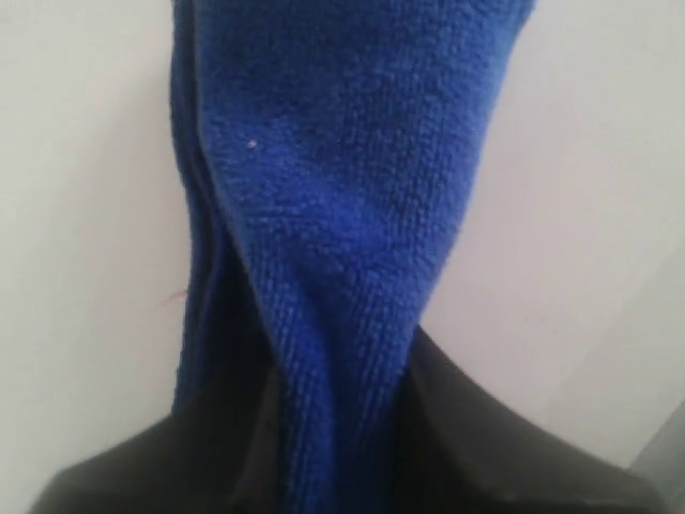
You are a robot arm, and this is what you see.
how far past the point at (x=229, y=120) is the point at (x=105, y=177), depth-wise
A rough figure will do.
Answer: roughly 37 millimetres
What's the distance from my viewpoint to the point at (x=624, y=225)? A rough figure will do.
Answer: roughly 135 millimetres
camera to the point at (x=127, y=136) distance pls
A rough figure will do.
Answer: roughly 138 millimetres
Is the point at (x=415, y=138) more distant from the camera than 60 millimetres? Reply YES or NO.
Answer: YES
